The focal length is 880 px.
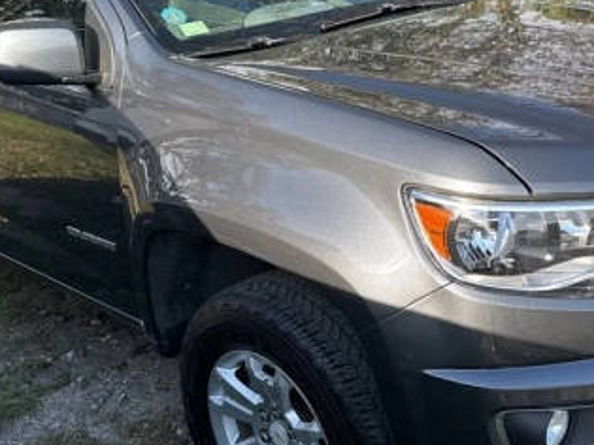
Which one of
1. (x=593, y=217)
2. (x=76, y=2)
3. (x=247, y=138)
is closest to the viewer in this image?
(x=593, y=217)

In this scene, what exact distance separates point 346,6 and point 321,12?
4.4 inches

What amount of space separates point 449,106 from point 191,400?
1179mm

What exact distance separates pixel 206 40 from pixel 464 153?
44.7 inches

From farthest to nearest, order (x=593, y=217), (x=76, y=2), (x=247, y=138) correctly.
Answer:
1. (x=76, y=2)
2. (x=247, y=138)
3. (x=593, y=217)

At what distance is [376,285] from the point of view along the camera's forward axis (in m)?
2.03

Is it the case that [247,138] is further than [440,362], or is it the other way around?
[247,138]

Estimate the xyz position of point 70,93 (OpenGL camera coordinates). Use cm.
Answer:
(-75, 43, -292)

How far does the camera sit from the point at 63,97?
2.95 m

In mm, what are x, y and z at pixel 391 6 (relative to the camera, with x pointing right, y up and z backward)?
(337, 771, -3105)

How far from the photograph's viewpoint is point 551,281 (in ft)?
6.26

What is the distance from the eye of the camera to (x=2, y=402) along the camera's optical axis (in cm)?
357

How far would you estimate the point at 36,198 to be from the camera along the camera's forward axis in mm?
3267

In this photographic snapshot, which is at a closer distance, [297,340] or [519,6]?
[297,340]

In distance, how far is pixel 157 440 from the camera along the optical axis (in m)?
3.23

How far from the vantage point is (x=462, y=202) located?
192 centimetres

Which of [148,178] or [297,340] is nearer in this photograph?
[297,340]

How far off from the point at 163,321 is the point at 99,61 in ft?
2.83

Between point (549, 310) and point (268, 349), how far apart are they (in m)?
0.74

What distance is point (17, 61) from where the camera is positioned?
270 cm

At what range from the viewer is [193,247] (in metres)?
2.69

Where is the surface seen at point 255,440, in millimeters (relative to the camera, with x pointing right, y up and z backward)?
(-116, -612, -2555)

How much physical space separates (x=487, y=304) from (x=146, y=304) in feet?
4.48
